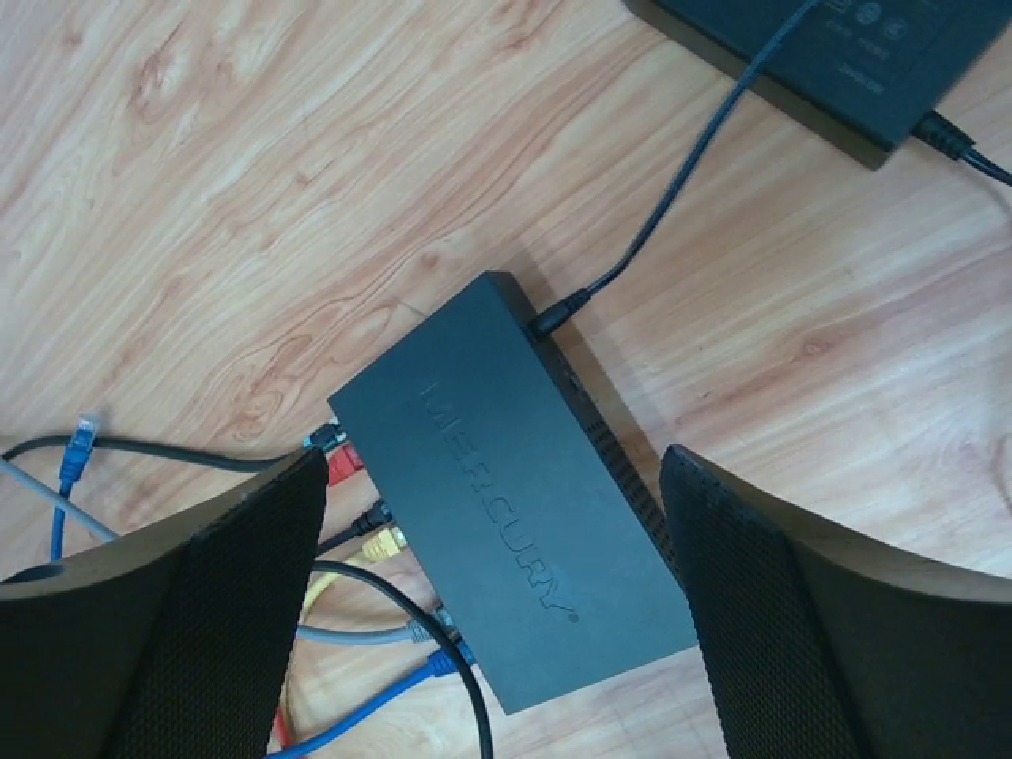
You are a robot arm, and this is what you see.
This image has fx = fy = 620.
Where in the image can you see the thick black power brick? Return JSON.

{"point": [823, 65]}

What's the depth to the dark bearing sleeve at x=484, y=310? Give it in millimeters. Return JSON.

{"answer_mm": null}

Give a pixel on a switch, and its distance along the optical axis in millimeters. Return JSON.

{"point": [522, 506], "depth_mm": 242}

